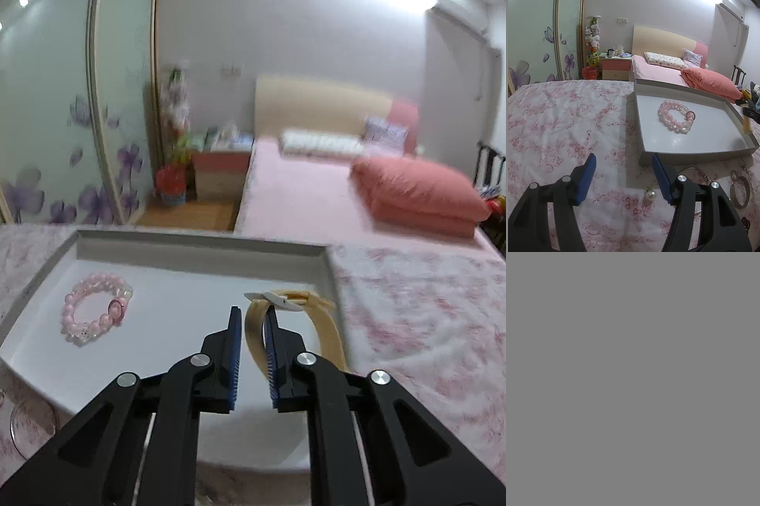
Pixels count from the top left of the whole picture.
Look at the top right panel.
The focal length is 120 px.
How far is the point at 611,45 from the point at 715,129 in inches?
82.46

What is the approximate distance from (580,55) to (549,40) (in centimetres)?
96.3

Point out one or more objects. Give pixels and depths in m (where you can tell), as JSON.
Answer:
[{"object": "wide silver bangle", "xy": [732, 191]}, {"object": "thin bangle", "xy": [692, 169]}, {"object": "grey tray", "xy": [692, 157], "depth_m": 0.145}, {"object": "pink bed", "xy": [653, 70], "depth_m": 1.370}, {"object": "pearl earring", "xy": [651, 194], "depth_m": 0.128}]

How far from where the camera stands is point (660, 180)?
86 millimetres

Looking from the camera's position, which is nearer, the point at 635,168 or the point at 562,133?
the point at 635,168

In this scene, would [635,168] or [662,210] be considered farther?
[635,168]

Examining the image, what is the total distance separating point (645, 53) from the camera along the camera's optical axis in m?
1.702

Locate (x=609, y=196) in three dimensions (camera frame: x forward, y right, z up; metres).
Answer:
(0.121, -0.027, -0.083)

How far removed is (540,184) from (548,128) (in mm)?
105

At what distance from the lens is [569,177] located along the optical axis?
69 millimetres

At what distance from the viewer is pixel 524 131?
0.157 meters

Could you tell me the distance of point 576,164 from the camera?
0.142 m

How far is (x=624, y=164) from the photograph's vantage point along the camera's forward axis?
15.5cm

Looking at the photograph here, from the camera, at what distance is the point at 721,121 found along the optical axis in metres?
0.265

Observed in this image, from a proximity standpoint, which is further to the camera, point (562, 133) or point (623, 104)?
point (623, 104)

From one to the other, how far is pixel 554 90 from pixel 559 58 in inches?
47.00

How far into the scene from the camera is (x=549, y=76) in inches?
37.56

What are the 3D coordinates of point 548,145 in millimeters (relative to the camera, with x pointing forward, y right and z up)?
(151, -134, -32)
